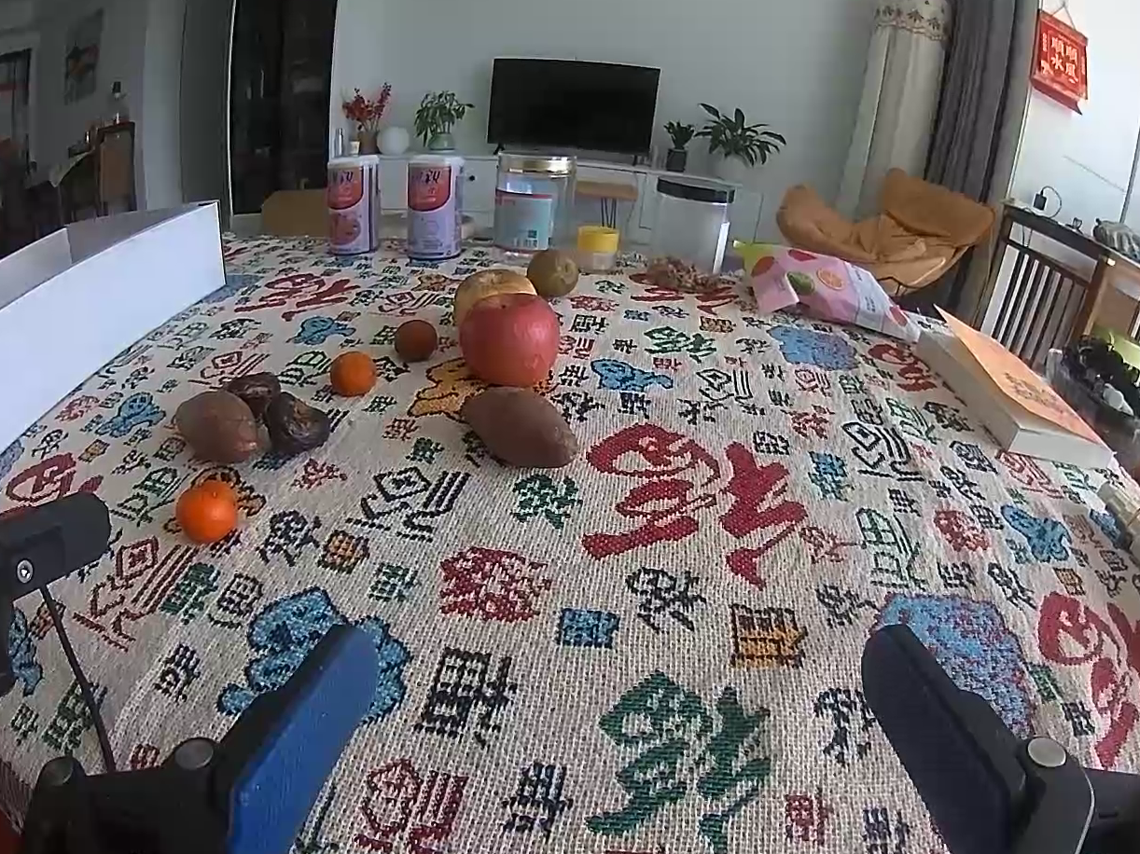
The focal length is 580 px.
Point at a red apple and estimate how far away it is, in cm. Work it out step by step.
Location: (511, 333)
Edge pixels: (459, 339), (559, 339)
Span in the image = 559 − 459 = 100 px
Actual span ≈ 6.6 cm
Distance from the camera = focal length × actual span / span in the image = 580 × 6.6 / 100 = 38.3 cm
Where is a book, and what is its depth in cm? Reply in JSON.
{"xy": [1024, 413], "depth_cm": 39.6}
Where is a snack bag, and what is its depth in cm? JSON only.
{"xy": [838, 291], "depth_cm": 55.8}
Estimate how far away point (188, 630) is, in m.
0.18
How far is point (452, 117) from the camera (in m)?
2.61
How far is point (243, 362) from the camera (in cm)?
37.9
